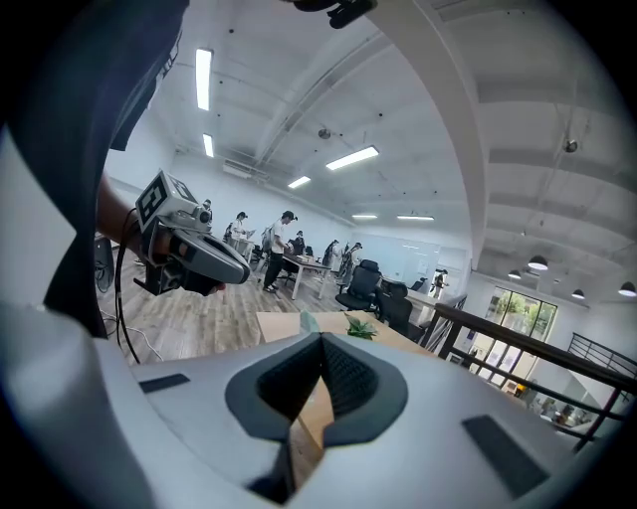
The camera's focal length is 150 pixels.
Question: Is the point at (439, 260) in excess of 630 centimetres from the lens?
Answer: Nope

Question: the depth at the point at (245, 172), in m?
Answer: Around 4.339 metres

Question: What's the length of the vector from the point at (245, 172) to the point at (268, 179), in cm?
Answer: Around 81.3 centimetres

